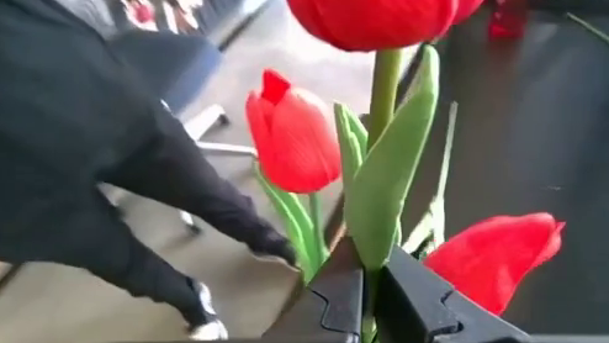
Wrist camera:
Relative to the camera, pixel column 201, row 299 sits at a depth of 1.4 metres.
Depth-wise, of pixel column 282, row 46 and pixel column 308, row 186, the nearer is pixel column 308, row 186.
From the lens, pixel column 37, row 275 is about 1.7 metres away.
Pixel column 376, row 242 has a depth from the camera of 0.1 metres.
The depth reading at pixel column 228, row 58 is 2.5 metres.
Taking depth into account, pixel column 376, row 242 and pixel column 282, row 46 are 2.5 metres apart.
